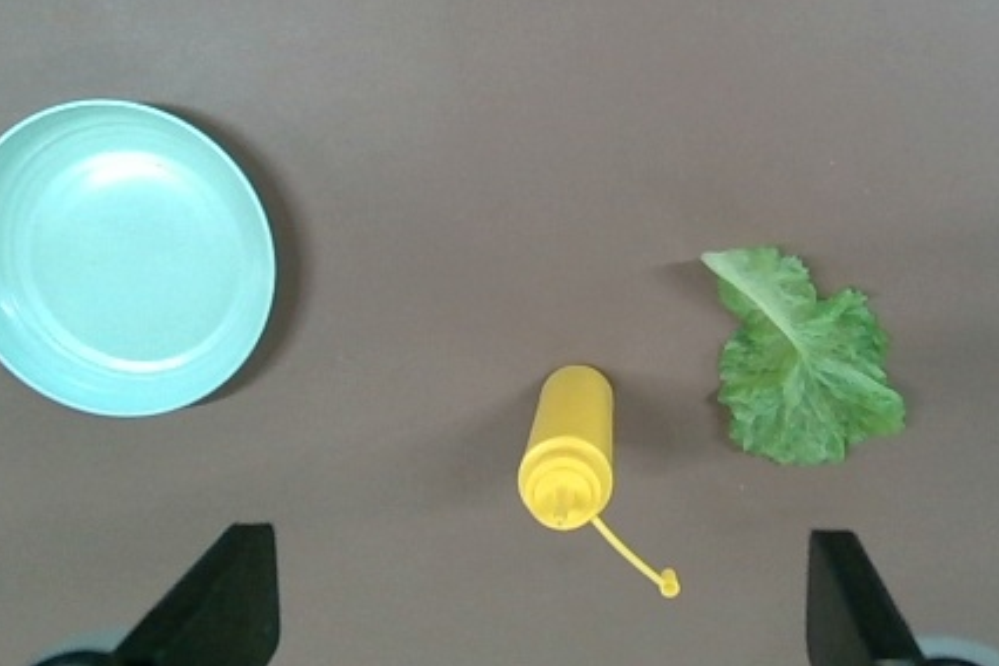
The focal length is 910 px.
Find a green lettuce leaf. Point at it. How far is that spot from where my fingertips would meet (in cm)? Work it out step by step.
Where the fingertips would meet: at (551, 552), depth ≈ 16.4 cm
Green lettuce leaf: at (798, 357), depth ≈ 56.7 cm
Forward = object depth - fingertip depth = 56.7 - 16.4 = 40.3 cm
Right of the fingertips ≈ 12.8 cm
Down from the fingertips ≈ 2.5 cm
Distance = √(forward² + right² + down²) = √(40.3² + 12.8² + 2.5²) = 42.4 cm
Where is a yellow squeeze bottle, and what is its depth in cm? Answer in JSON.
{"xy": [566, 446], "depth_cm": 45.8}
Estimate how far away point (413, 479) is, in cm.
60.2
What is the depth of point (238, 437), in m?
0.598
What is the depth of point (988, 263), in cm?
58.0
